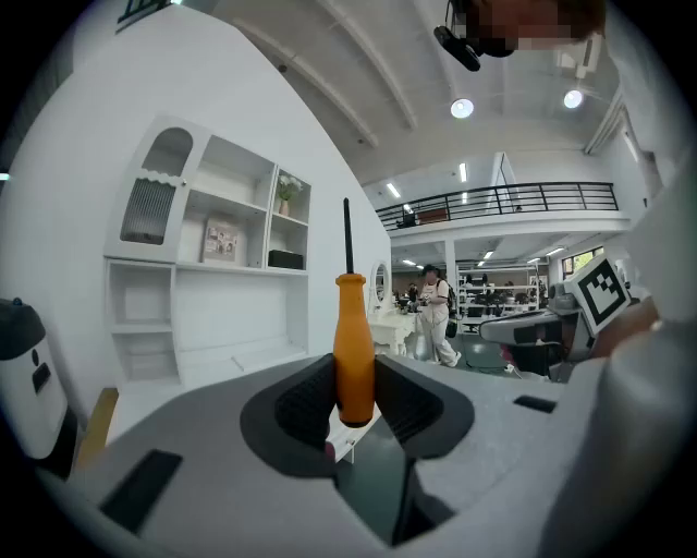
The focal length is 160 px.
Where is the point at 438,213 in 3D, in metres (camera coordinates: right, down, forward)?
(2.353, -1.696, 3.998)

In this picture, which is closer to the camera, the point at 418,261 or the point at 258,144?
the point at 258,144

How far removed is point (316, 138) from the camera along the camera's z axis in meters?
1.34

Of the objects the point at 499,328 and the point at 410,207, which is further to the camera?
the point at 410,207

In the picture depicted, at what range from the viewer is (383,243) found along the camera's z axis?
2568 millimetres

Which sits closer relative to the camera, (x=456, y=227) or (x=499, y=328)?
(x=499, y=328)

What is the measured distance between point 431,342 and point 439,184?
511.0cm

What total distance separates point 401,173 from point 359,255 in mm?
4060

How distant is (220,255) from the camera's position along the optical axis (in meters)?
0.70

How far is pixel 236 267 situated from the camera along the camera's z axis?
652mm

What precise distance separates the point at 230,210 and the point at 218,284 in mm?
400

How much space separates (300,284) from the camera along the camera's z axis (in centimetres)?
102.8

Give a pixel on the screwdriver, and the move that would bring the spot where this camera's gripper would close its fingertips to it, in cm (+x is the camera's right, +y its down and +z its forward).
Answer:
(354,339), offset (-0.6, -1.3, -1.1)

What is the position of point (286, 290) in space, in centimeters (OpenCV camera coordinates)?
(-45.7, 10.6, 111.1)

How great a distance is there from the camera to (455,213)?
3.79 meters

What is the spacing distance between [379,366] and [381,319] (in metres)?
2.02

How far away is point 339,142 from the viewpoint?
160.87 inches

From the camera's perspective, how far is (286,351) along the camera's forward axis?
934mm
